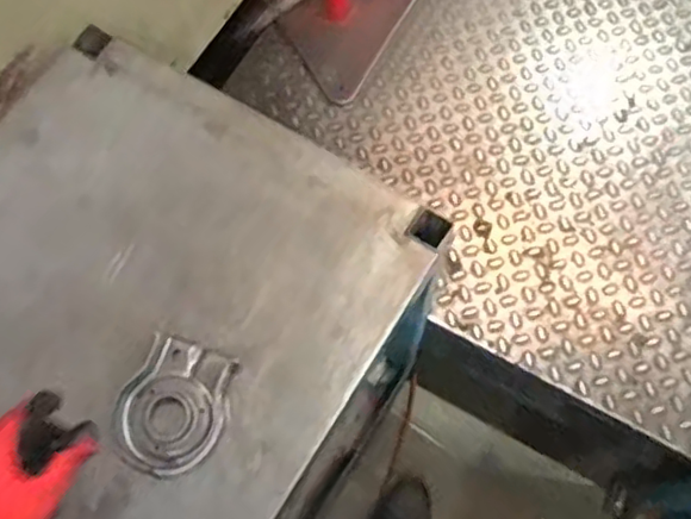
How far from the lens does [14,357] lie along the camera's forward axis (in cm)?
72.2

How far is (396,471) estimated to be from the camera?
1.36 meters

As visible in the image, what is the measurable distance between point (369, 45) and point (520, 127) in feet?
1.05

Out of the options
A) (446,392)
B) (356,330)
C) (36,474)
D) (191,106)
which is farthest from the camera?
(446,392)

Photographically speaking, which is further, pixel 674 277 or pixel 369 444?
pixel 369 444

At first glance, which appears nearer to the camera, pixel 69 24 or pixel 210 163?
pixel 210 163

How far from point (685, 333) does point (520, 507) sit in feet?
1.59

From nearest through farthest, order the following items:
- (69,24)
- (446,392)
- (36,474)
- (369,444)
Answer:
(36,474) → (69,24) → (369,444) → (446,392)

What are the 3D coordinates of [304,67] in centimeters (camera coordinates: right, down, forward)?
(-7.7, -36.0, 134.2)

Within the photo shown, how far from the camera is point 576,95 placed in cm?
133.9

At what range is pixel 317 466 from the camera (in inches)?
49.95

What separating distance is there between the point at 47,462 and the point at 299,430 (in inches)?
9.78

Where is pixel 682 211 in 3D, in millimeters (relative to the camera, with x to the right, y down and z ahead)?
(584, -84, 1245)

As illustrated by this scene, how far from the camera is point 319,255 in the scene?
744mm

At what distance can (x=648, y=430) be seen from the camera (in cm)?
111.8

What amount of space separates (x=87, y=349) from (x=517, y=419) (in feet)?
3.22

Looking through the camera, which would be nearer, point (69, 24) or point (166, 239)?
point (166, 239)

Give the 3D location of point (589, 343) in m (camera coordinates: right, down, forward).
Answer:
(0.397, 0.137, 1.170)

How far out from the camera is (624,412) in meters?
1.12

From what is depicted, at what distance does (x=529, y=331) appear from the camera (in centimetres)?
117.8

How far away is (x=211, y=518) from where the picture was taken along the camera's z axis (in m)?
0.66

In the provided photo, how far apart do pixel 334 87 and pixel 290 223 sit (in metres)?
0.65

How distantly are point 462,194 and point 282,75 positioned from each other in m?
0.41
